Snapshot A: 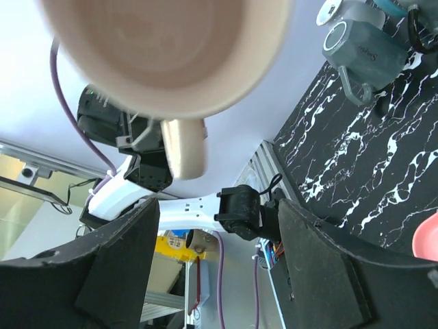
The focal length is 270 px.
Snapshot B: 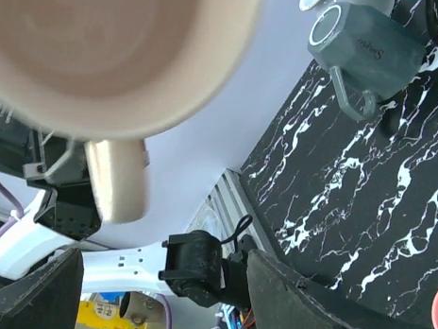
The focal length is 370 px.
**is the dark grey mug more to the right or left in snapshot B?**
right

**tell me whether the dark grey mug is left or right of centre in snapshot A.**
right

